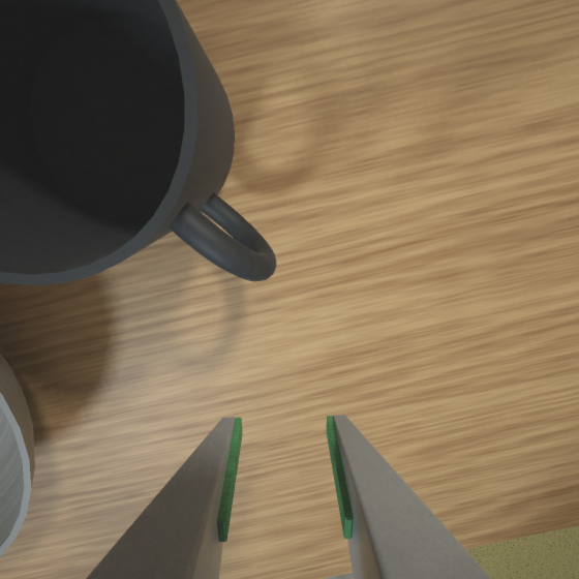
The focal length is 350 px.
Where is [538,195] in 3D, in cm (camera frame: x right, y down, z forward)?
(12.7, -4.8, 18.0)

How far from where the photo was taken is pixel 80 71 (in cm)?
15.0

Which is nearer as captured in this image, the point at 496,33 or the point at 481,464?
the point at 496,33

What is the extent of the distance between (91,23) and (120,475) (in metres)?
0.240

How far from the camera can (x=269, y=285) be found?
18.8cm

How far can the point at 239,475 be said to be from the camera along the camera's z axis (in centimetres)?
22.8

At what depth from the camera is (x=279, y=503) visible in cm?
23.7

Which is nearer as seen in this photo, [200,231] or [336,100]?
[200,231]

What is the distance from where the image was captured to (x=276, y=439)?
0.220 metres

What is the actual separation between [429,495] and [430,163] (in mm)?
215

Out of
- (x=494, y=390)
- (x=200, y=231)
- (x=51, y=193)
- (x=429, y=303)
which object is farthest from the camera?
(x=494, y=390)

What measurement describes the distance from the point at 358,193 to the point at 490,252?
79 millimetres

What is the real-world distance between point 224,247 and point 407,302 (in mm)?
126

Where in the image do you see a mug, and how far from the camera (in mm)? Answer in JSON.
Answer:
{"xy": [112, 142], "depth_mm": 159}

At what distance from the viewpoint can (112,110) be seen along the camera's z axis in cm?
15.5

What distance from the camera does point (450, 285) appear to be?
19.3cm

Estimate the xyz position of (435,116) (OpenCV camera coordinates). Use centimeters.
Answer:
(6.9, -8.1, 16.6)

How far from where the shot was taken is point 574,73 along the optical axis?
0.163 m
